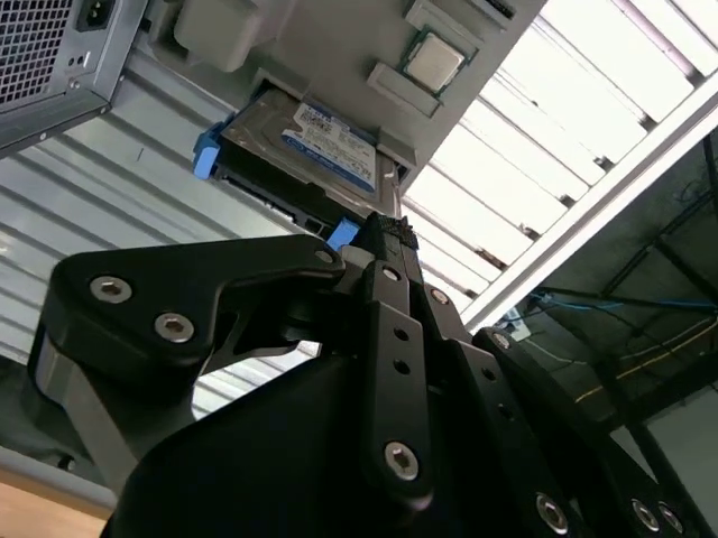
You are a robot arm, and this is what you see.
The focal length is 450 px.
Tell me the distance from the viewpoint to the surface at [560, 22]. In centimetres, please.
About 30.6 cm
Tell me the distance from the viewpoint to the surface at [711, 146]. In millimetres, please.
About 1119 mm
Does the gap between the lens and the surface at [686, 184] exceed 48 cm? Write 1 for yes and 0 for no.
1
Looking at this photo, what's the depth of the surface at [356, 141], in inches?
About 12.0 in
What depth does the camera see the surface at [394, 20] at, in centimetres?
About 30.1 cm
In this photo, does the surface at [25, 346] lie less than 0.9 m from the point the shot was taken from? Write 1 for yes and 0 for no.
1
